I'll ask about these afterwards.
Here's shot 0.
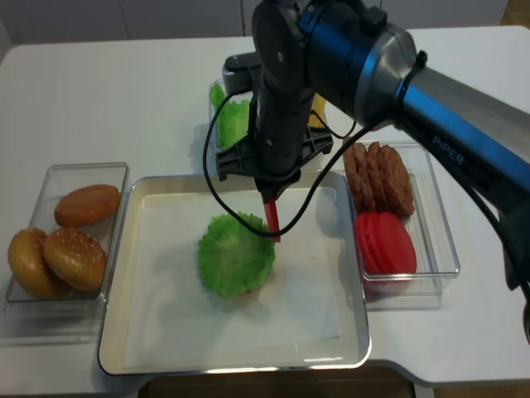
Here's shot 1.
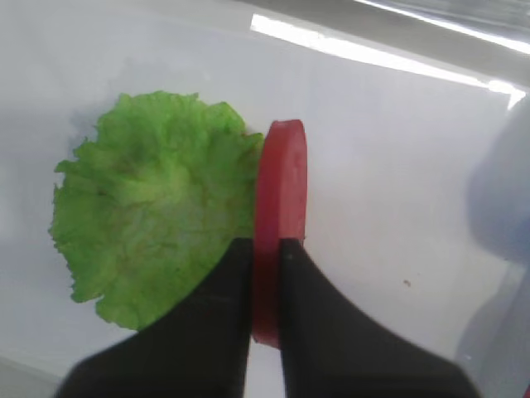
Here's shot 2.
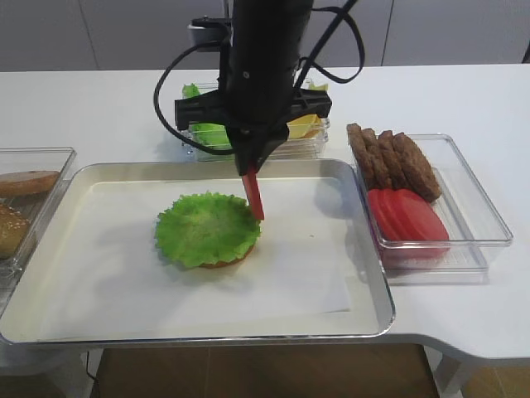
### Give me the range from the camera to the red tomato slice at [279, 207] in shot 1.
11.3 centimetres

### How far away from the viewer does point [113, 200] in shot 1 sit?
22.3 centimetres

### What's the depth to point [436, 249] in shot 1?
20.8 centimetres

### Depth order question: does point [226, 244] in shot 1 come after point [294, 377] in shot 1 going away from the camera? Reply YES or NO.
YES

